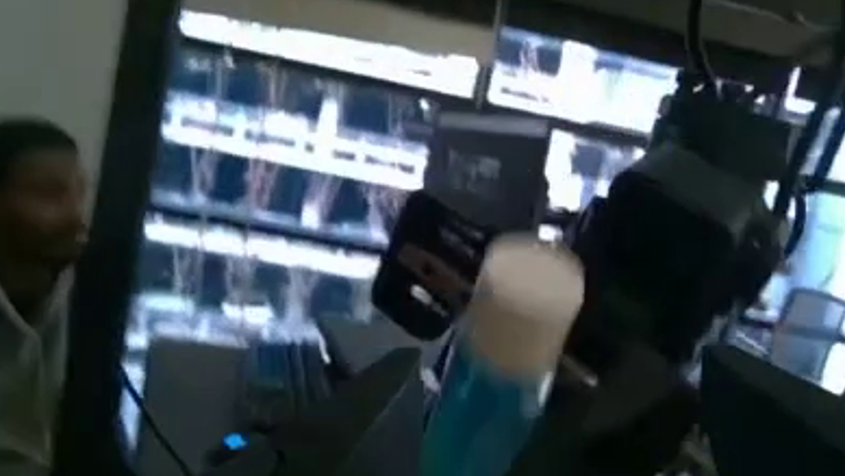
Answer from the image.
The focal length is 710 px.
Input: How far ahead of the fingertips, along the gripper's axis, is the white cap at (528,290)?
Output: Approximately 3.4 centimeters.
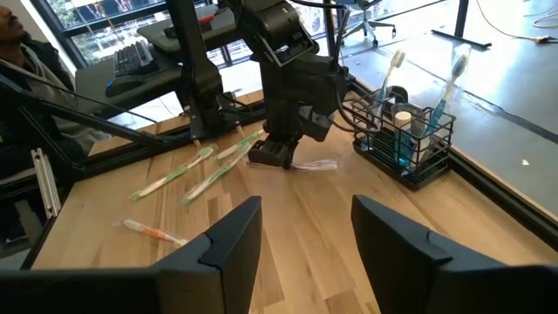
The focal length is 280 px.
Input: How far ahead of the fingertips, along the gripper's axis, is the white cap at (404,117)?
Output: Approximately 32.9 centimeters.
